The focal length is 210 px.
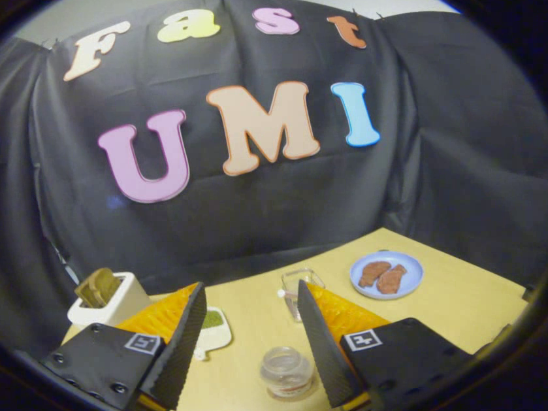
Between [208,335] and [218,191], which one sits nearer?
[208,335]

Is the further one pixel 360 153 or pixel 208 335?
pixel 360 153

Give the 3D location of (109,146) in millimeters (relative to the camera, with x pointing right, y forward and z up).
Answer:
(-482, 473, 203)

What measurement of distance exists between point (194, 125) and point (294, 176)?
36.1 centimetres

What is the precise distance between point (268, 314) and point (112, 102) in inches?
31.46

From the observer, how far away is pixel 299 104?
0.64m

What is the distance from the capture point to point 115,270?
1.812 ft

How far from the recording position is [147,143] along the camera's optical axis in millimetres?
518

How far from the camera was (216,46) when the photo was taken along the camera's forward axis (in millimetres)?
498

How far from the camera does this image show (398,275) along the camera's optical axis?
1.504ft

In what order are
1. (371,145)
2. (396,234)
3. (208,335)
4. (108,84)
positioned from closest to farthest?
(208,335)
(108,84)
(396,234)
(371,145)

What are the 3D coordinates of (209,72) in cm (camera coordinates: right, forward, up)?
(-18.9, 52.2, 47.4)

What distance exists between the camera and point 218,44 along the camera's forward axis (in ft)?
1.63

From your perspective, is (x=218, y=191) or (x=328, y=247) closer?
(x=218, y=191)

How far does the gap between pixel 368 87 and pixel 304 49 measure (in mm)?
329

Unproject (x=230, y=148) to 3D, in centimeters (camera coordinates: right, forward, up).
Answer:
(-12.5, 60.3, 19.2)

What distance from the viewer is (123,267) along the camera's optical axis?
0.56 metres

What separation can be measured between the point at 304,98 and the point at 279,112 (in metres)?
0.12

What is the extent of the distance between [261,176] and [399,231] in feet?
2.50

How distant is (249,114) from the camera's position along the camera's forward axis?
0.60 metres

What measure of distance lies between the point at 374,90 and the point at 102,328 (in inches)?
42.52

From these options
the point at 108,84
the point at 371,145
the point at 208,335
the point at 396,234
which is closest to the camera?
the point at 208,335

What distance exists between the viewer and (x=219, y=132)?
581 millimetres
